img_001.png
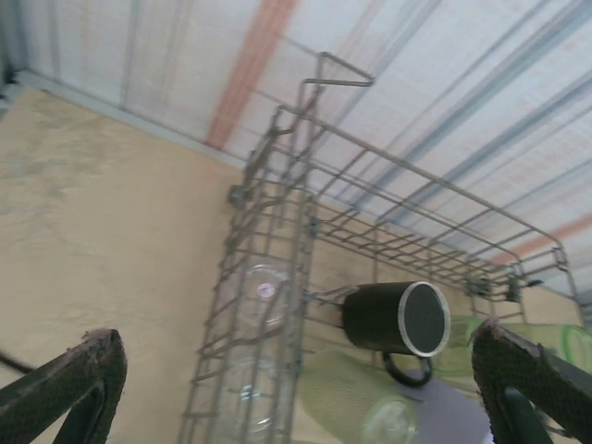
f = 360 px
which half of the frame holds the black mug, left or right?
right
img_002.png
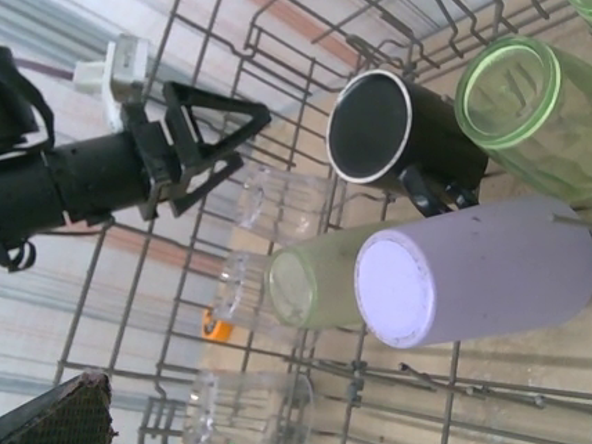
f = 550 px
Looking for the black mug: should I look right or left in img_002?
right
